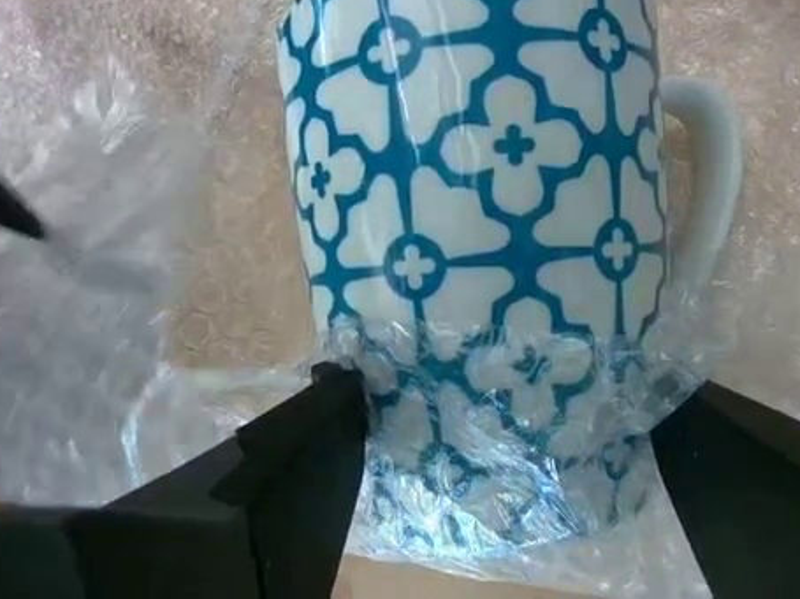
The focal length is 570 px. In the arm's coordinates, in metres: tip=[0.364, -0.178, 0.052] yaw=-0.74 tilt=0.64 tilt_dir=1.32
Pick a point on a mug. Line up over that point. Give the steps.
Mug: pixel (477, 95)
Going straight down, the gripper lands at: (509, 387)
Error right in the picture ~ 0.006 m (measured in the arm's xy plane; from this camera angle, the point appears left of the landing spot)
Error up in the picture ~ 0.039 m
Picture right, in the arm's axes = (cos(yaw), sin(yaw)) = (cos(-0.74), sin(-0.74)) = (0.738, -0.674)
Picture up, in the arm's axes = (-sin(yaw), cos(yaw)) = (0.674, 0.738)
Move = error right * picture right + error up * picture up = 0.006 * (0.738, -0.674) + 0.039 * (0.674, 0.738) = (0.031, 0.025) m
New position = tip + move = (0.364, -0.178) + (0.031, 0.025) = (0.395, -0.153) m
Distance to move = sqrt(0.031**2 + 0.025**2) = 0.040 m
Lined up before moving (within 0.02 m)? 0.040 >= 0.02, so no
